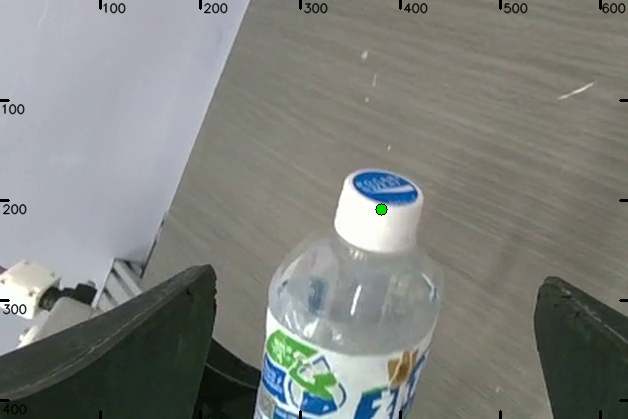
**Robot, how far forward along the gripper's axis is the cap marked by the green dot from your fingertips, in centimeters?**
4.9 cm.

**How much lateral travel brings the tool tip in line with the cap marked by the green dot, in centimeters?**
Right by 0.2 cm.

